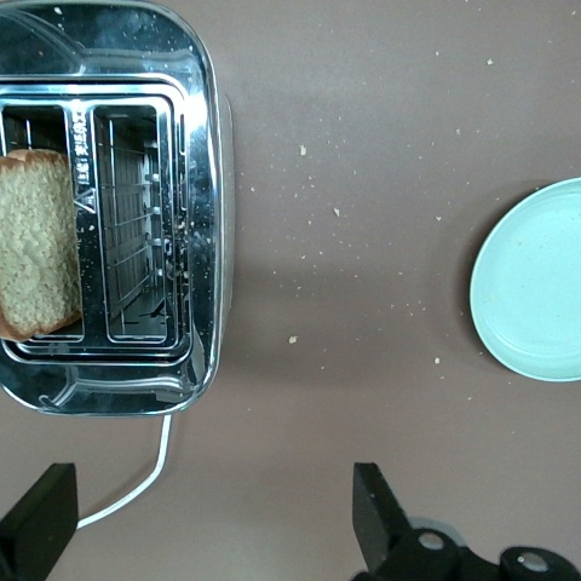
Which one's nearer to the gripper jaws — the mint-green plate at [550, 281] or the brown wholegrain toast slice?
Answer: The brown wholegrain toast slice.
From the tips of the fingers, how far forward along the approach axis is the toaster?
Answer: About 102 mm.
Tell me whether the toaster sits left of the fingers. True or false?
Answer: True.
